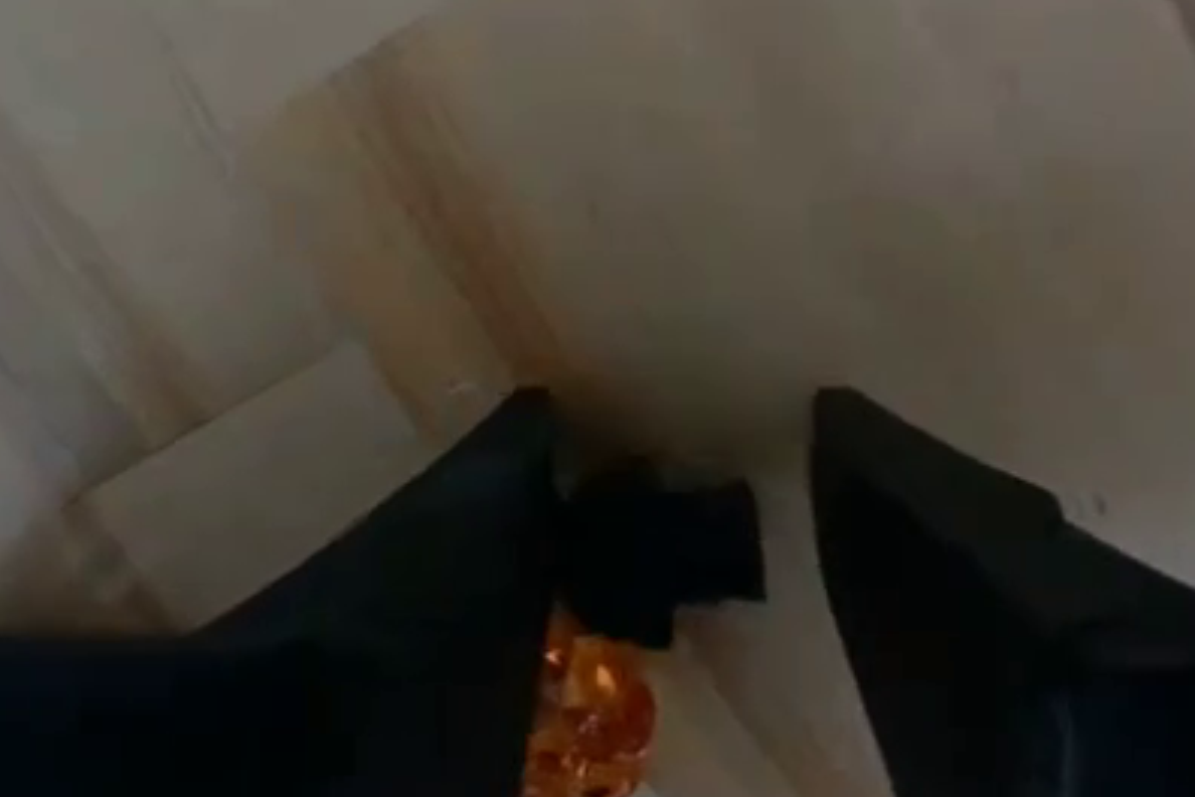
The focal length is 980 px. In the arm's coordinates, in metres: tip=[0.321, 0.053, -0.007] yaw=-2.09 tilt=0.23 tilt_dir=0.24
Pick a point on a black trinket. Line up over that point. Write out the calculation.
Black trinket: at (656, 550)
Where the gripper would land: (706, 442)
Offset right in the picture ≈ -0.004 m
Offset up in the picture ≈ -0.007 m
Picture right, in the arm's axes = (cos(yaw), sin(yaw)) = (cos(-2.09), sin(-2.09)) = (-0.496, -0.868)
Picture up, in the arm's axes = (-sin(yaw), cos(yaw)) = (0.868, -0.496)
Move = offset right × picture right + offset up × picture up = -0.004 × (-0.496, -0.868) + (-0.007) × (0.868, -0.496) = (-0.004, 0.007) m
Goal = tip + move = (0.321, 0.053) + (-0.004, 0.007) = (0.317, 0.060) m
Length of the move = √((-0.004)² + 0.007²) = 0.008 m
Lined up to begin with (within 0.02 m)? 0.008 < 0.02, so yes
